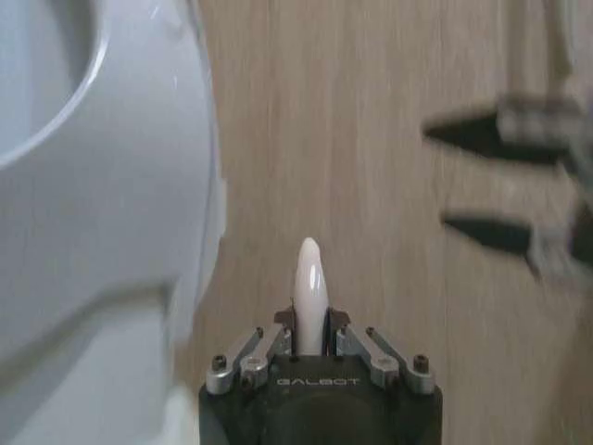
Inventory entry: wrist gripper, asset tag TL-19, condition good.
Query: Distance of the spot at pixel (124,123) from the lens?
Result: 19.5 cm.
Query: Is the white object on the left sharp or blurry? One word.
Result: Blurry
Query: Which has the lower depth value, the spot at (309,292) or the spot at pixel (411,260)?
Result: The spot at (309,292).
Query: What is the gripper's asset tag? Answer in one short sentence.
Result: The gripper's asset tag is TL-19.
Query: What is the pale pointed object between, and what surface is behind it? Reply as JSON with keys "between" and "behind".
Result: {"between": "gripper jaws", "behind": "wood-grain surface"}
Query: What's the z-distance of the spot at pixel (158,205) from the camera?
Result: 21.8 cm.
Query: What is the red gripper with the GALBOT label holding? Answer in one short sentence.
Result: The gripper labelled GALBOT is black and silver, not red, and it holds a smooth, pale, pointed object.
